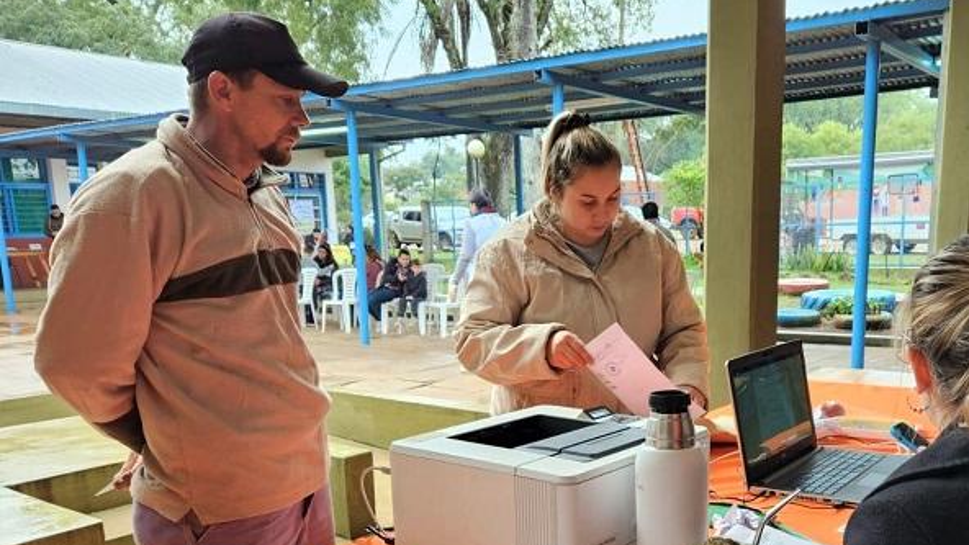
<question>The black baseball cap @ x=254, y=53: how long? Answer in a sentence.</question>
<answer>In the real world, the longest dimension of the black baseball cap @ x=254, y=53 is about 0.24 meters.</answer>
<question>So how far is the white printer @ x=521, y=504 from the man wearing black cap @ x=202, y=318? Answer in a sentence.</question>
<answer>Between the white printer @ x=521, y=504 and the man wearing black cap @ x=202, y=318, the distance is 0.64 meters.</answer>
<question>what depth is the man wearing black cap @ x=202, y=318 at
Answer in a sentence.</question>
<answer>The camera is separated from the man wearing black cap @ x=202, y=318 by 1.62 meters.</answer>
